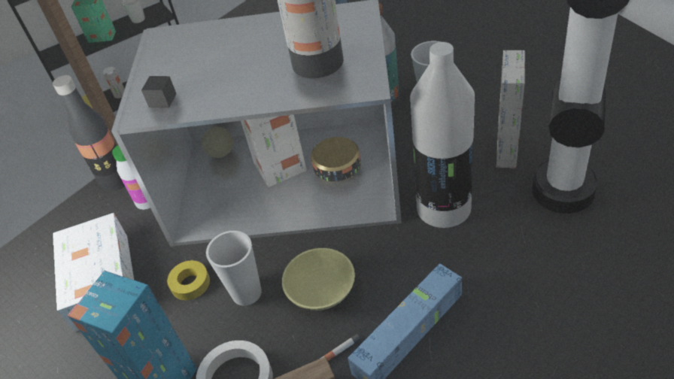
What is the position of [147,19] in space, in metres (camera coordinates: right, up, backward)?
(-0.771, 0.694, -2.661)

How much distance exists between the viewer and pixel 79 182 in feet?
8.134

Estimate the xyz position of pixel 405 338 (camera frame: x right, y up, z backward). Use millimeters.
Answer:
(90, -197, -866)

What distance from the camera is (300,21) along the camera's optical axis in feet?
2.814

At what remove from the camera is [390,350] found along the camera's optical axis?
85.5 centimetres

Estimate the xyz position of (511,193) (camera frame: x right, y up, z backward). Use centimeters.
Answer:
(28.6, -0.7, -107.2)

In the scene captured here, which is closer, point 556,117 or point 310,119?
point 556,117

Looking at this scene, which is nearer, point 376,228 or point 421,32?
point 376,228

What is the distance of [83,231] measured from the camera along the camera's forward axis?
3.456ft

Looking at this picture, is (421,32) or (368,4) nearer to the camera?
(368,4)

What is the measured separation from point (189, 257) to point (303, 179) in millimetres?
237

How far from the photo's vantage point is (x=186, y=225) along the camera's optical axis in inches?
43.54

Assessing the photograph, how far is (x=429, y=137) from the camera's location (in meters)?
0.908

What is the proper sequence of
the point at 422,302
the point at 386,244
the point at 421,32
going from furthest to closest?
the point at 421,32 → the point at 386,244 → the point at 422,302

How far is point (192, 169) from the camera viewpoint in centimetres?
120.0

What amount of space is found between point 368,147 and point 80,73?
4.858ft

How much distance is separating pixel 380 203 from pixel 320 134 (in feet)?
0.693

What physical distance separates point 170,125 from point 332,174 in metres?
0.315

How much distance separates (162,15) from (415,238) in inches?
78.58

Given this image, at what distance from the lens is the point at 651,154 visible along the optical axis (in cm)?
109.1

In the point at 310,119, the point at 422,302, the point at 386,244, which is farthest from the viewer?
the point at 310,119

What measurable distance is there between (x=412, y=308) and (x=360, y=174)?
0.314m

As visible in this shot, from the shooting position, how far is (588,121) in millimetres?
893
